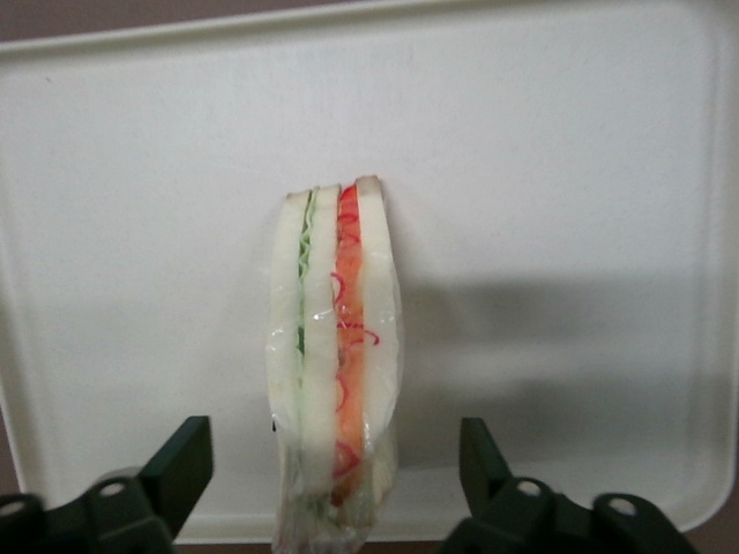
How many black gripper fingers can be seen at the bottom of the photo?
Two black gripper fingers can be seen.
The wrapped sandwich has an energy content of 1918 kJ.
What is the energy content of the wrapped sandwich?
1918 kJ
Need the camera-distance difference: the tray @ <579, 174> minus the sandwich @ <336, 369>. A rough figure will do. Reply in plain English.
6 cm.
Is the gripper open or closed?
The gripper is open.
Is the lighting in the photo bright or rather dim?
The lighting is rather dim.
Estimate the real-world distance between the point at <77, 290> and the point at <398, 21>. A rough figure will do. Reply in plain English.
Approximately 21 cm.
